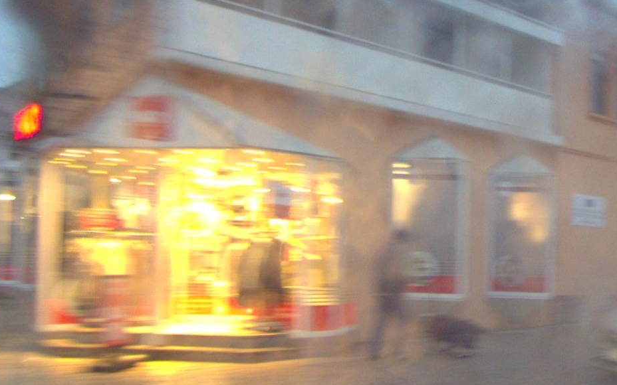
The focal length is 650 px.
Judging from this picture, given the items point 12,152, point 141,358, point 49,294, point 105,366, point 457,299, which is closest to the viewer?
point 12,152

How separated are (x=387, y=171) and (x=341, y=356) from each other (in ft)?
11.8

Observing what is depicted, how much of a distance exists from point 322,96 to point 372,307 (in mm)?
3568

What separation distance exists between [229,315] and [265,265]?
221 cm

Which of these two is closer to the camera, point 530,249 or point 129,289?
point 129,289

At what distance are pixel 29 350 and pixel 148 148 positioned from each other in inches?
182

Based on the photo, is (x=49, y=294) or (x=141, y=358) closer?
(x=141, y=358)

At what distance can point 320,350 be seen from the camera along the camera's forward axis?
31.8ft

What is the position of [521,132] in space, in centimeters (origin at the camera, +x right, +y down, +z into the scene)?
(437, -124, 1313)

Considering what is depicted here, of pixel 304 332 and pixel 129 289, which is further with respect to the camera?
pixel 129 289

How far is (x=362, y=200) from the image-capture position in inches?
449

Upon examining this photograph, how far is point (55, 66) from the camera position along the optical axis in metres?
5.79

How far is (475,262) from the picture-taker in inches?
498

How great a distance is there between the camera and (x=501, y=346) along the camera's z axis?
41.2ft

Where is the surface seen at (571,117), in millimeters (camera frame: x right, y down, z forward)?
(5967, -1711, 14343)

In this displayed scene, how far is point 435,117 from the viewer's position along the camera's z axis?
12142 mm

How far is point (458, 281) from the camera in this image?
36.6 ft

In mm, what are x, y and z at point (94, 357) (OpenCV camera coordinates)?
(-2634, 2015, 8818)

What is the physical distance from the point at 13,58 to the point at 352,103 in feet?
21.8

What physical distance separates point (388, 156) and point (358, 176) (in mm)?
742

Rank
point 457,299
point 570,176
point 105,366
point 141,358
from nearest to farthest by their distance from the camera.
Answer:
point 105,366
point 141,358
point 457,299
point 570,176

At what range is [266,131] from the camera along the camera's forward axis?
976cm

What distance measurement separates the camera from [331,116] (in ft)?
36.8
